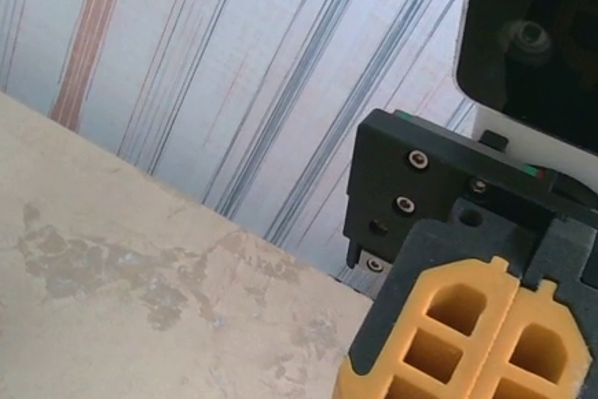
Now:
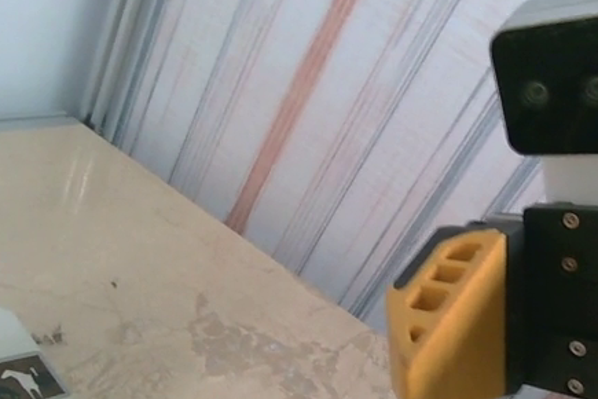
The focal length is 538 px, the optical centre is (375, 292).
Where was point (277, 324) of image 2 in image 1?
[130, 231]
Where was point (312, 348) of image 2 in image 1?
[176, 255]
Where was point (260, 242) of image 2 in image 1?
[100, 138]
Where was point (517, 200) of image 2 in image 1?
[385, 76]
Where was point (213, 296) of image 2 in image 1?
[46, 206]
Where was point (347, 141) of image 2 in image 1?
[187, 9]
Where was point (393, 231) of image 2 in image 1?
[254, 117]
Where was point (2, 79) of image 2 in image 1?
out of view
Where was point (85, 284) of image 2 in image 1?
out of view
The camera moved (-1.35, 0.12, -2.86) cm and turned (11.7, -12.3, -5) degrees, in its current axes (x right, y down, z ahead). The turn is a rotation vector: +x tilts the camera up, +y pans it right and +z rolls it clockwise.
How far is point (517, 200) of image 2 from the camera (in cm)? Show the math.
Match in image 1: (385, 76)
Lens distortion: small
Without the rotation = (385, 76) rotated by (-11.7, 12.3, 5) degrees = (513, 198)
Disparity in x = 513 - 517 = -4 px, too small to triangulate
Depth ≈ 67.3 cm
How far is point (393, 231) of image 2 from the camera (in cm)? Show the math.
Match in image 1: (254, 117)
Lens distortion: small
Without the rotation = (254, 117) rotated by (-11.7, 12.3, 5) degrees = (384, 231)
Disparity in x = 384 - 393 = -9 px, too small to triangulate
Depth ≈ 73.0 cm
